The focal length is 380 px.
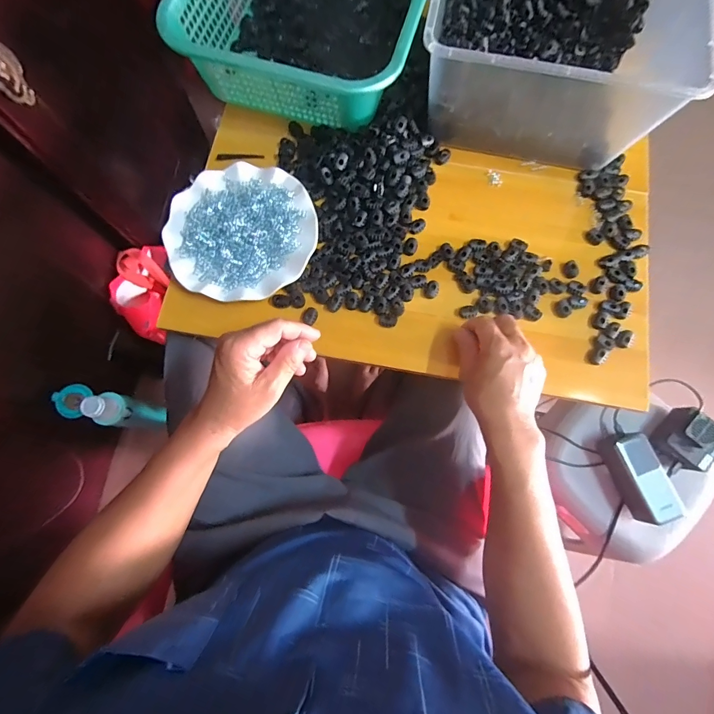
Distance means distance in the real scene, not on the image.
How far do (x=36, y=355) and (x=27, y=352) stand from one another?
0.063 ft

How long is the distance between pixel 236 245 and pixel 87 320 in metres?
0.516

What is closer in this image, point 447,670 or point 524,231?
point 447,670

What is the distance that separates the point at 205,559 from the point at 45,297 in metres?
0.562

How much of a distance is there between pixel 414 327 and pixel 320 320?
115 mm

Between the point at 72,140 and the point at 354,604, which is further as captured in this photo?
the point at 72,140

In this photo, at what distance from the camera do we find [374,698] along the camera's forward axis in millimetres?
231

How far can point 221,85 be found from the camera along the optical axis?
49.5cm

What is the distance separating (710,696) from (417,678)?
1.057 meters

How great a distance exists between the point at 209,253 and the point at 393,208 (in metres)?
0.238

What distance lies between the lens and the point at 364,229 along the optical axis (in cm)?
47.8

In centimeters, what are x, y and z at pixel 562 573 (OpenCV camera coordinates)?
(19.1, 20.1, 34.9)

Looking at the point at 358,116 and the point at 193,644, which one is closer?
the point at 193,644

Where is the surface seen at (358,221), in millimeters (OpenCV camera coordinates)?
(2, -173, 479)

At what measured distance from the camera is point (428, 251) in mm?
480

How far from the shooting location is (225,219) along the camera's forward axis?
468mm

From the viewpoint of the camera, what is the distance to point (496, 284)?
1.528ft

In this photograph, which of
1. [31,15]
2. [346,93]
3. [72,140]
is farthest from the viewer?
[72,140]

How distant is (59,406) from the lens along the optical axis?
653mm

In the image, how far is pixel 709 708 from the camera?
2.647ft

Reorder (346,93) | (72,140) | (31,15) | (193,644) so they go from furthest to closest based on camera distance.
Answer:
(72,140) > (31,15) > (346,93) > (193,644)

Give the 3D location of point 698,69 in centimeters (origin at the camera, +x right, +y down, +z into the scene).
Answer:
(35.7, -30.0, 39.3)

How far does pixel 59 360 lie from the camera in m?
0.749
